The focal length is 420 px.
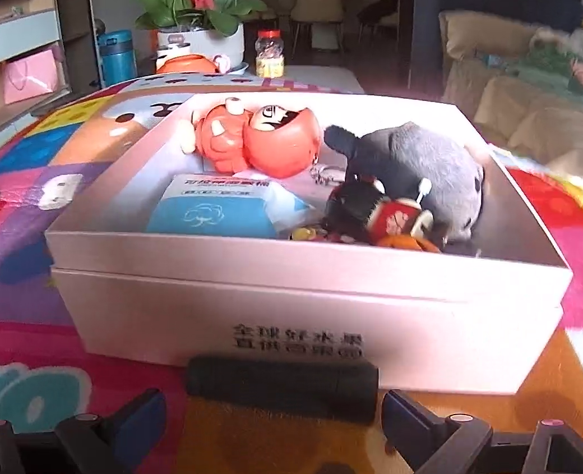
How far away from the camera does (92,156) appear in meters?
0.36

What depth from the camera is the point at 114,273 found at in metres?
0.14

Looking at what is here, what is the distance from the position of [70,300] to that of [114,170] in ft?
0.23

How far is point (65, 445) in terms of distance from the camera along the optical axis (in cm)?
6.7

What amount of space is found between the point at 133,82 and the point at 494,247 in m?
0.55

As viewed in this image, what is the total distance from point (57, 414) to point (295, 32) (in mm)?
4298

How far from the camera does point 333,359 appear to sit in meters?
0.15

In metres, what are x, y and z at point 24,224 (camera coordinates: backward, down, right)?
(-0.277, -0.016, -0.205)

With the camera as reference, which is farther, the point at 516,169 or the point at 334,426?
the point at 516,169

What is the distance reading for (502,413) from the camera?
14.6cm

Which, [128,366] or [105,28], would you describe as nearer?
[128,366]

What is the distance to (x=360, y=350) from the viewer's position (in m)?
0.15

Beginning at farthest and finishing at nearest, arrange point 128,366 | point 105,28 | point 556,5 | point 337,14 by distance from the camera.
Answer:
point 337,14 → point 105,28 → point 556,5 → point 128,366

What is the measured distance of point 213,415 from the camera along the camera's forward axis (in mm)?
150

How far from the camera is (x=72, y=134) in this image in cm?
40.2

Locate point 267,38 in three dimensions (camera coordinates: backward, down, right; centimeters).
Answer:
(-110.5, -57.0, -6.3)

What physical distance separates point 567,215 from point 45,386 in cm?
36.6

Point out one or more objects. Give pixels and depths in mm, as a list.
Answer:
- black cylinder (283, 387): 145 mm
- grey plush (425, 170): 202 mm
- blue pack (212, 208): 198 mm
- red toy (260, 141): 256 mm
- white box (323, 309): 137 mm
